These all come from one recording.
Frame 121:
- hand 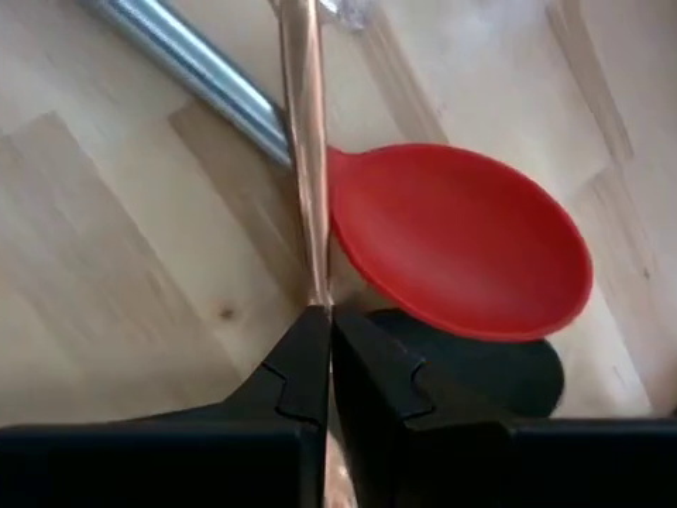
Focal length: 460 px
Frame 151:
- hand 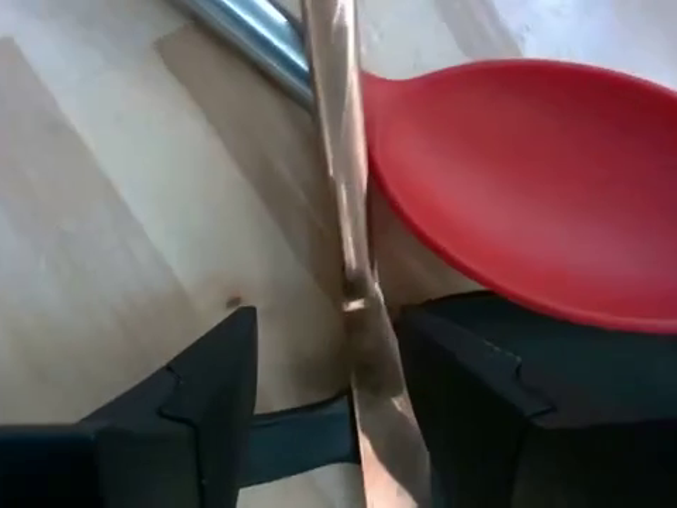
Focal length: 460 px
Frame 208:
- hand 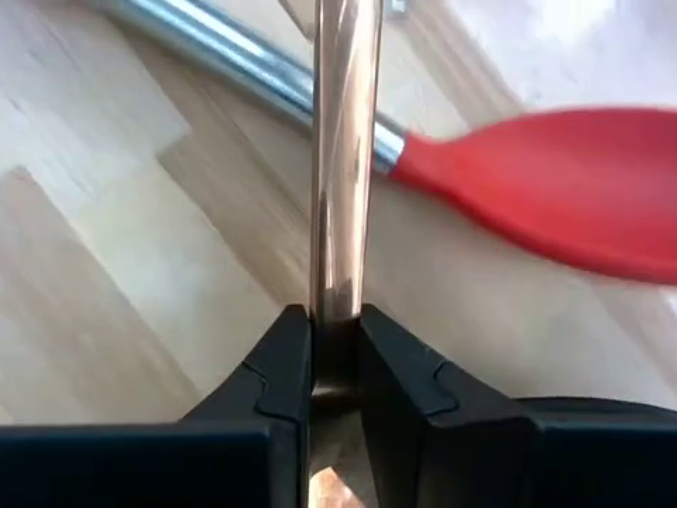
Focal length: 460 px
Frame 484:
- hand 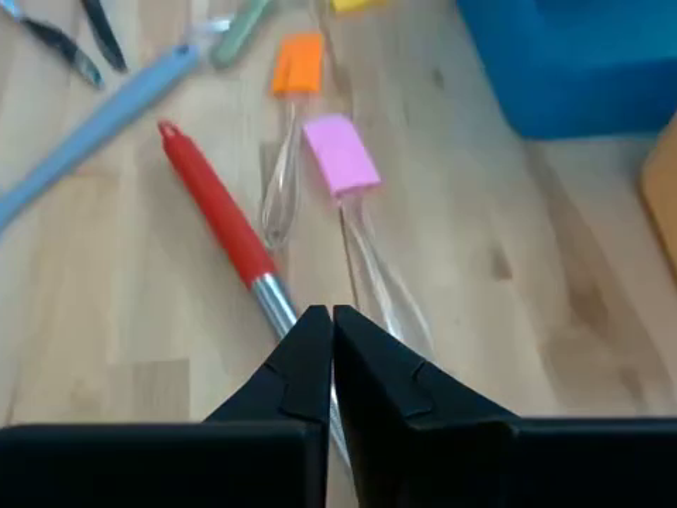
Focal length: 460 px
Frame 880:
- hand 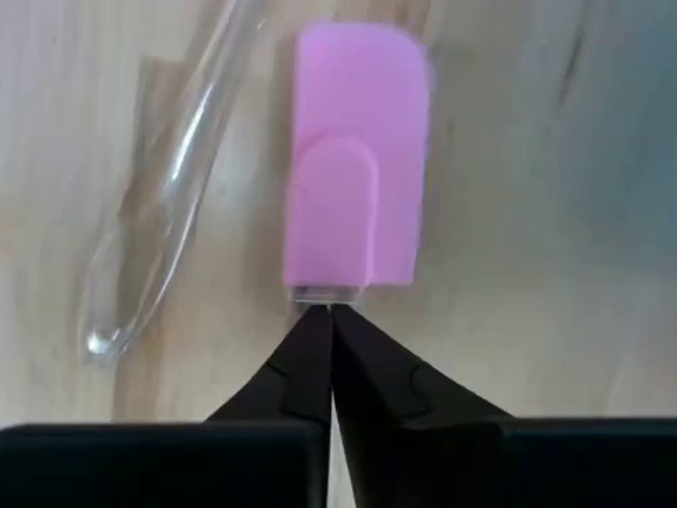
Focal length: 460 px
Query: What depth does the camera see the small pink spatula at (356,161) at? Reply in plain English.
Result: 105 millimeters or so.
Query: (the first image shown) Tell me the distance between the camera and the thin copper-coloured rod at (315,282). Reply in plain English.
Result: Its depth is about 181 millimeters.
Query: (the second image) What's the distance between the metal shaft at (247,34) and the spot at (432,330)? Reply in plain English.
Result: They're about 95 millimeters apart.
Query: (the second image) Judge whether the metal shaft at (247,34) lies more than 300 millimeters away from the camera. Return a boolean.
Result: false
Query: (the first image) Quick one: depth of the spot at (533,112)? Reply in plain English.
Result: 228 millimeters from the camera.
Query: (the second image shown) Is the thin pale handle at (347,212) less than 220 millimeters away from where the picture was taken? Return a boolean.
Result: true
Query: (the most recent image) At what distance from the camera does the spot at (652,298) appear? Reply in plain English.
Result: The camera is 125 millimeters from the spot at (652,298).
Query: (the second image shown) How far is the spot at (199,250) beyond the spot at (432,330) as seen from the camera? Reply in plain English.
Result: It's 33 millimeters deeper.
